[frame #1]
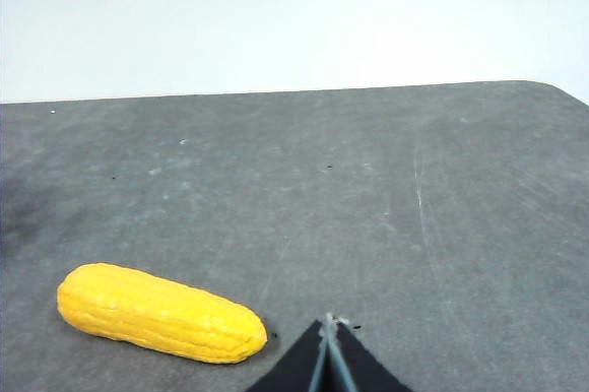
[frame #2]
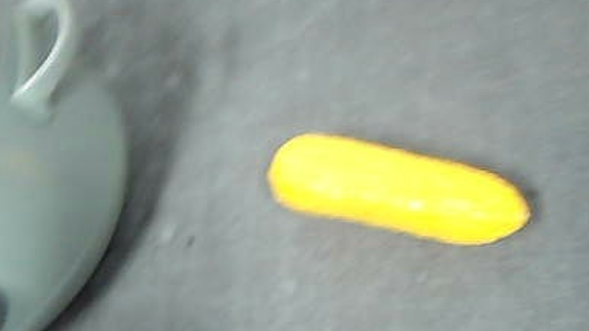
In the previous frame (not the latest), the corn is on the left.
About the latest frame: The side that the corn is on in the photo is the right.
